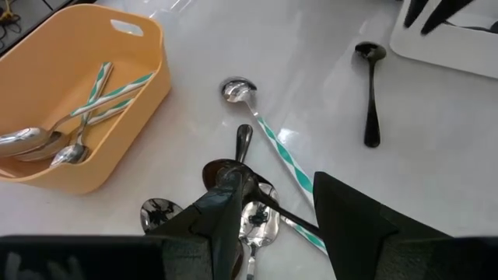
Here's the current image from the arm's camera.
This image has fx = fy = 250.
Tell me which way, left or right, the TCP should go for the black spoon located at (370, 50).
right
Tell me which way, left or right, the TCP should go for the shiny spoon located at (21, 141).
left
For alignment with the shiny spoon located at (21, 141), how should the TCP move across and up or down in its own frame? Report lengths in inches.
left by 9.7 inches and down by 1.2 inches
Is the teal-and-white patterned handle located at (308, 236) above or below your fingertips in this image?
below
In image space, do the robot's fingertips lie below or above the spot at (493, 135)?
below
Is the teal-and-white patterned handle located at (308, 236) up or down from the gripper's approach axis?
down
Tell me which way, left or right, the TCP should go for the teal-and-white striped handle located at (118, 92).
left
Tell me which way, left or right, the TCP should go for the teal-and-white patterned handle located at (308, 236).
right
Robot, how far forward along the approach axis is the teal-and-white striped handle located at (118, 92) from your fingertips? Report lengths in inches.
8.1 inches
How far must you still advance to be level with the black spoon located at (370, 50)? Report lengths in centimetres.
26.6 centimetres
